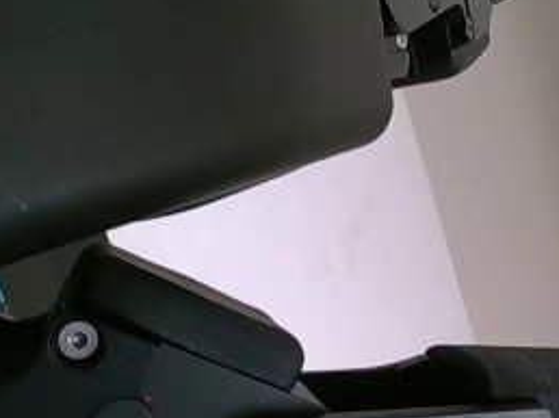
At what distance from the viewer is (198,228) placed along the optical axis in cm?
30.4

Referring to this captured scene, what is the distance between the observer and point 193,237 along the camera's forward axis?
11.84 inches

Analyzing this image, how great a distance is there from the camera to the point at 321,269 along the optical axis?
38.1cm

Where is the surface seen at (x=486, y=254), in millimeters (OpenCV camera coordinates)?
(131, 29, 533)

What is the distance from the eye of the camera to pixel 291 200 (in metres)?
0.368

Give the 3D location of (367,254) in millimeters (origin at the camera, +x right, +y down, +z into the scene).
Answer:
(44, 24, 429)

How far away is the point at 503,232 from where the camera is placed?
0.521 m

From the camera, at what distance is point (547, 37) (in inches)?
18.47

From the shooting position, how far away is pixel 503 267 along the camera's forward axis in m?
0.532

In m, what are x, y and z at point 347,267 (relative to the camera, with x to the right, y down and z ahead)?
(0.033, 0.028, 0.405)

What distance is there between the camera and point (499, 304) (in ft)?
1.781

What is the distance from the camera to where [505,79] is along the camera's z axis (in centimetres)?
48.6
